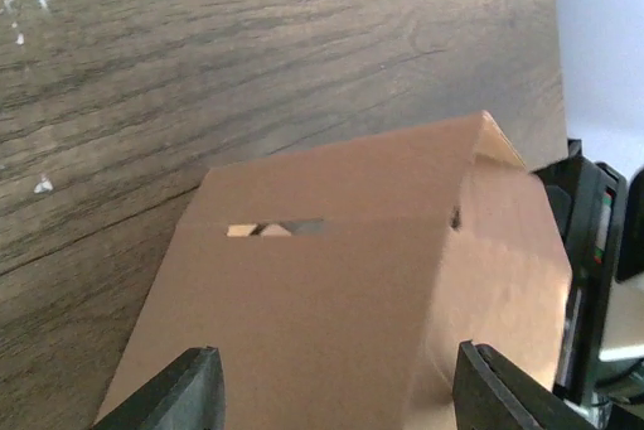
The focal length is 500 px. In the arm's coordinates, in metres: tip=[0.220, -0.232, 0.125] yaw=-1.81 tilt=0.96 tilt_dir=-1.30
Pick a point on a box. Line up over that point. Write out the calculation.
Box: at (335, 266)
Going straight down, the gripper lands at: (71, 293)
Error right in the image: about 0.024 m
Error up in the image: about 0.016 m
Image right, in the arm's axes = (cos(yaw), sin(yaw)) = (cos(-1.81), sin(-1.81)) = (-0.237, -0.972)
Image up, in the arm's axes = (-sin(yaw), cos(yaw)) = (0.972, -0.237)
Move = error right * image right + error up * image up = 0.024 * (-0.237, -0.972) + 0.016 * (0.972, -0.237) = (0.010, -0.027) m
New position = tip + move = (0.220, -0.232) + (0.010, -0.027) = (0.230, -0.259) m
Length of the move = sqrt(0.010^2 + (-0.027)^2) = 0.029 m
Lined up already (within 0.02 m)? 0.029 >= 0.02, so no
